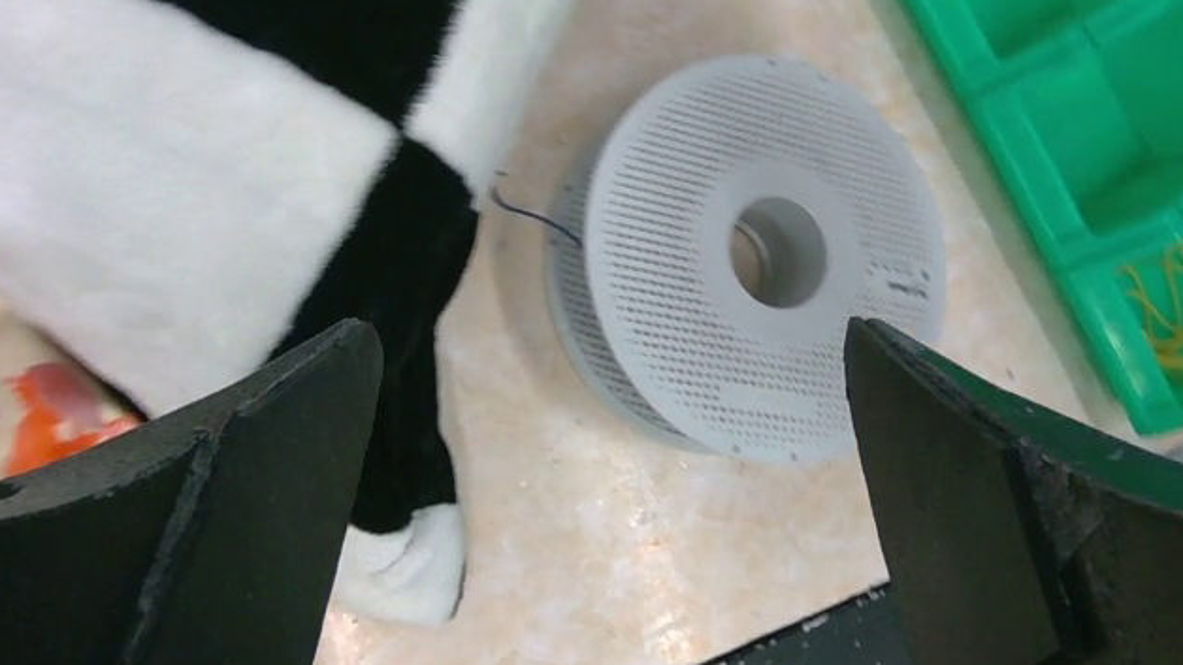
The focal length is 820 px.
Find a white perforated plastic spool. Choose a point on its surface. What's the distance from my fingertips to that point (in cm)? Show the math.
Where the fingertips would meet: at (612, 342), depth ≈ 14.9 cm
White perforated plastic spool: at (756, 151), depth ≈ 40.0 cm
Ahead = object depth - fingertip depth = 40.0 - 14.9 = 25.1 cm
Right of the fingertips ≈ 7.1 cm
Down from the fingertips ≈ -6.1 cm
Distance = √(ahead² + right² + down²) = √(25.1² + 7.1² + (-6.1)²) = 26.8 cm
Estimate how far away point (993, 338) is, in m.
0.516
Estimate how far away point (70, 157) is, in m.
0.215
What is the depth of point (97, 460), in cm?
8.6
